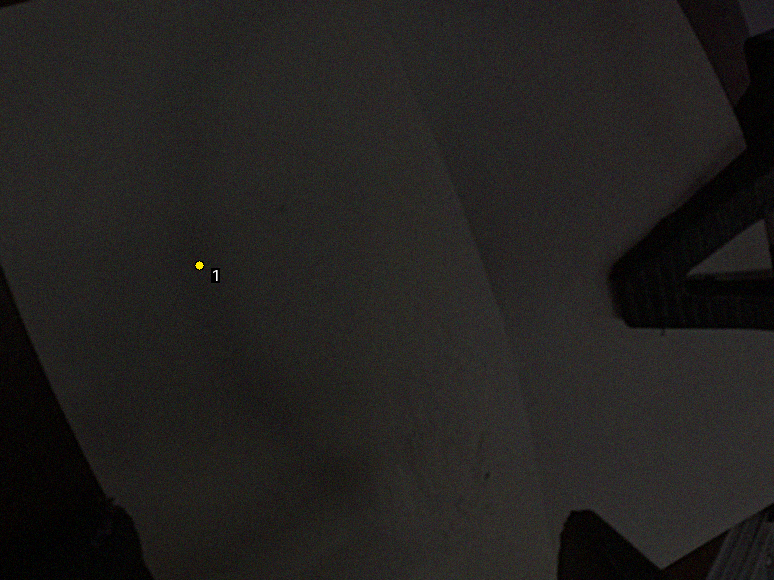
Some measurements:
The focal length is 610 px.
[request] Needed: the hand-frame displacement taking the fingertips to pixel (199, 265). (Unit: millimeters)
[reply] 28 millimetres to the left, 34 millimetres up, 37 millimetres forward
